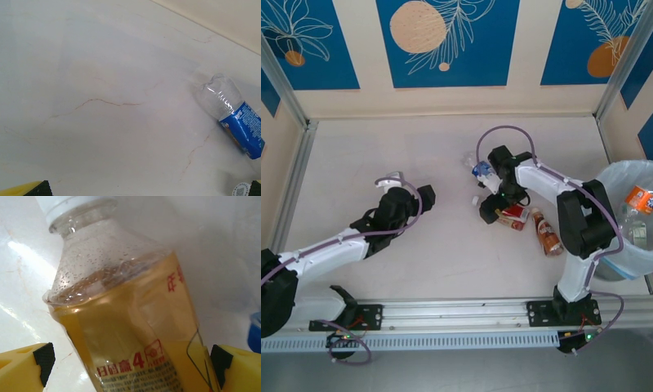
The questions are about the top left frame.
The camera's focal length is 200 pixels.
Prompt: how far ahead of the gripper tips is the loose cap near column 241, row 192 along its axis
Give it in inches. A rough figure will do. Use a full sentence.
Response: The loose cap near column 241, row 192 lies ahead of the gripper tips, along the gripper axis, by 4 inches.

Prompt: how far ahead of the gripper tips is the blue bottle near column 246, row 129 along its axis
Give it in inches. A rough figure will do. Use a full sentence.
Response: The blue bottle near column 246, row 129 lies ahead of the gripper tips, along the gripper axis, by 7 inches.

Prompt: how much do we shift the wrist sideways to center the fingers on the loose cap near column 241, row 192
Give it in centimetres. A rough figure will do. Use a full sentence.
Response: The off-center distance of the loose cap near column 241, row 192 from the gripper centerline is 12 centimetres right.

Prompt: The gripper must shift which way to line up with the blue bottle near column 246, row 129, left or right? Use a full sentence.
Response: For alignment with the blue bottle near column 246, row 129, the direction of travel is right.

